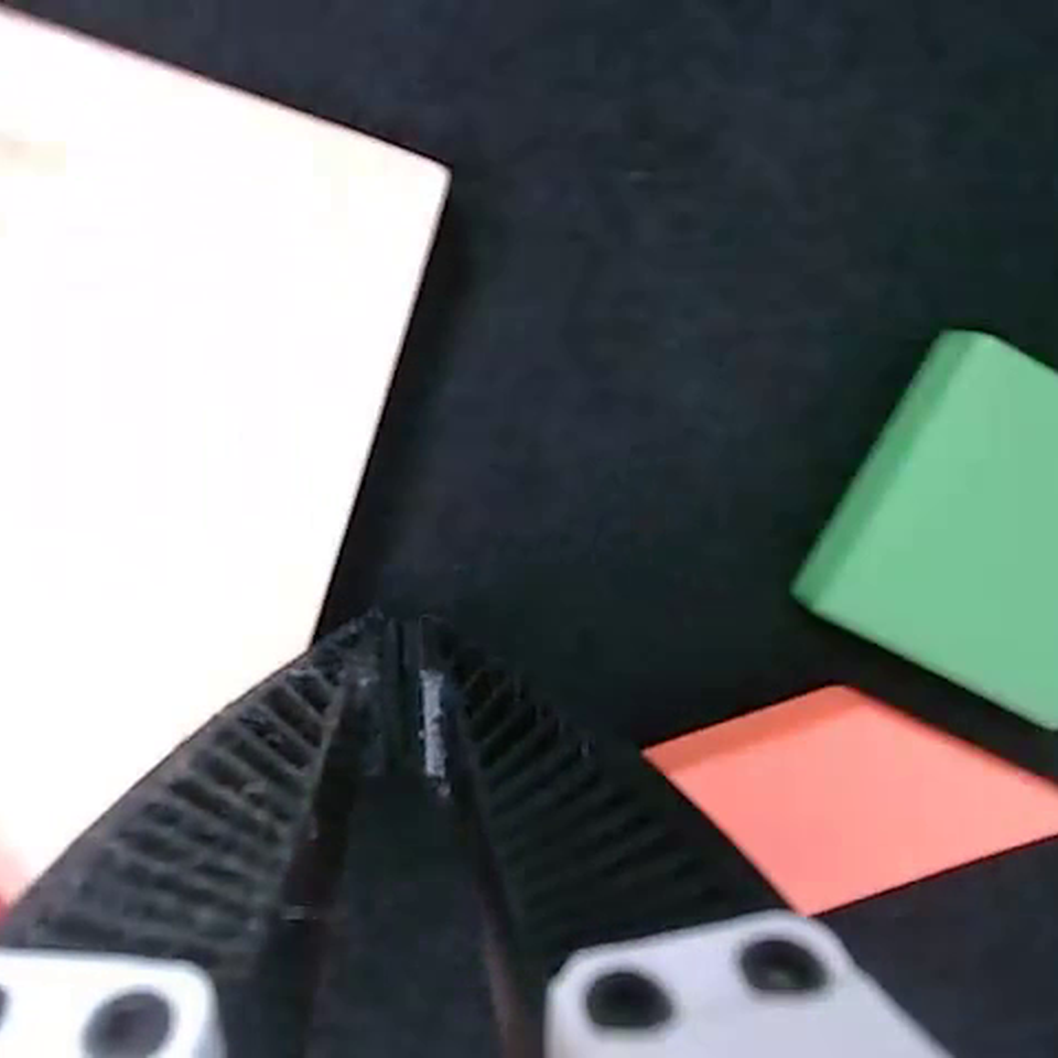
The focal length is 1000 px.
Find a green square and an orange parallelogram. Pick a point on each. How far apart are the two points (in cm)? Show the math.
Green square: pixel (999, 530), depth ≈ 11.4 cm
Orange parallelogram: pixel (865, 790), depth ≈ 12.2 cm
Difference across the image ≈ 3.4 cm
Depth difference = 12.2 − 11.4 = 0.8 cm
Distance = √(difference across the image² + depth difference²) = √(3.4² + 0.8²) = 3.5 cm
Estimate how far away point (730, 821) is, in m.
0.121
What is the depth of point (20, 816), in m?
0.124
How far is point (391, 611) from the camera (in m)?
0.121
